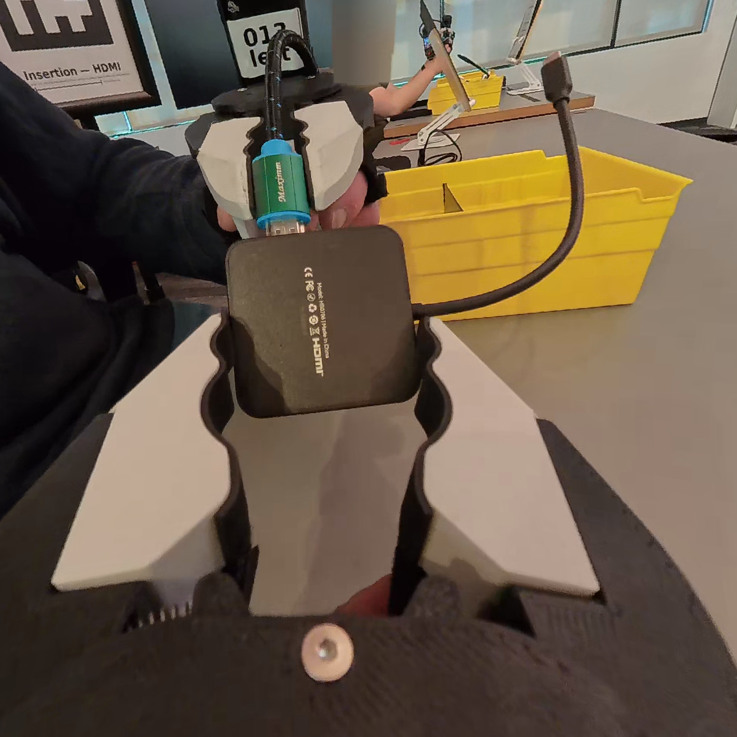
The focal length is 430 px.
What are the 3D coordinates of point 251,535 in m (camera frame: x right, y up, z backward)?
(-0.065, -0.091, -0.229)

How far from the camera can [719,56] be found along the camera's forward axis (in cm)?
413.4

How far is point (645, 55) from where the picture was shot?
4164 mm

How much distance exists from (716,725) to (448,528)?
35 mm

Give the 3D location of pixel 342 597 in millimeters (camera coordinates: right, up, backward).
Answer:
(-13, -106, -199)

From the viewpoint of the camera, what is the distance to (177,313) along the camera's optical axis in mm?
444

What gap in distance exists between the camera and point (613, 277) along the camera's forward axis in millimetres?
374

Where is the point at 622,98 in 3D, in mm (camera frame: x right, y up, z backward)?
(2427, 2634, -4365)

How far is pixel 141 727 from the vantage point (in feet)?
0.138

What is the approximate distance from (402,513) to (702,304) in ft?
1.086

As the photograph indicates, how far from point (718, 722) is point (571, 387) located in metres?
0.277

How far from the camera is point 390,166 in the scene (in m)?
1.017

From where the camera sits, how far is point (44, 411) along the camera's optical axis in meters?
0.263

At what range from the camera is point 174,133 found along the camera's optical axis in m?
4.030

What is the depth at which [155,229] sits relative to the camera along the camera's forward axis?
357 millimetres

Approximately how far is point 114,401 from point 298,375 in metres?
0.250

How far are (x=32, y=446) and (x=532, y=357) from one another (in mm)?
355
